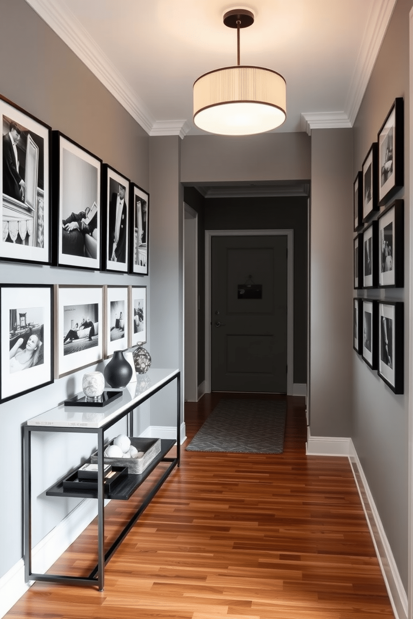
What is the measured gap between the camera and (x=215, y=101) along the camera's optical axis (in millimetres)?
2518

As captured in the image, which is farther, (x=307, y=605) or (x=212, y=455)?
(x=212, y=455)

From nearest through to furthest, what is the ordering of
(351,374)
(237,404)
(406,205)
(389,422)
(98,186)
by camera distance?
(406,205) < (389,422) < (98,186) < (351,374) < (237,404)

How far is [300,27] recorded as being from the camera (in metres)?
2.91

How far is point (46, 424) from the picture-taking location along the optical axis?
2441mm

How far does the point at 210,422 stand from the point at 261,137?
2.69m

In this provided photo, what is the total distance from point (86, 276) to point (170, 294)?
1516 mm

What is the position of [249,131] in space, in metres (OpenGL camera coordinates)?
(0.22, 0.91, -2.88)

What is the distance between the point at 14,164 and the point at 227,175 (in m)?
2.69

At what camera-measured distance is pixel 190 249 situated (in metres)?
6.66

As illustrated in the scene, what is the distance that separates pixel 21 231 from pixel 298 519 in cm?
215

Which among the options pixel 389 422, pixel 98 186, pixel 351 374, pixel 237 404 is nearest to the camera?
pixel 389 422

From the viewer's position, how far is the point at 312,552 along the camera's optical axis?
279 cm

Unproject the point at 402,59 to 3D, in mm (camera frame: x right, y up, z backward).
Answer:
(787, 1004, -2256)

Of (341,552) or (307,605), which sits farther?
(341,552)

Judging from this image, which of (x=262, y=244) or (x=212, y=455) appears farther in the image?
(x=262, y=244)

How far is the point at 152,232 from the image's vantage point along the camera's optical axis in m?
4.70

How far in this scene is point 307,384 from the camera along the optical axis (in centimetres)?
546

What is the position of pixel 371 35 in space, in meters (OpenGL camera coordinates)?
(0.87, 1.44, -2.95)

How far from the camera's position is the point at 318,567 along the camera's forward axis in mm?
2629

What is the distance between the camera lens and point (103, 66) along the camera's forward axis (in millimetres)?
3350

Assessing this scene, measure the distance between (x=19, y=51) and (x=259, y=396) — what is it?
515cm

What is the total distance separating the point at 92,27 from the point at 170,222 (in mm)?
1925
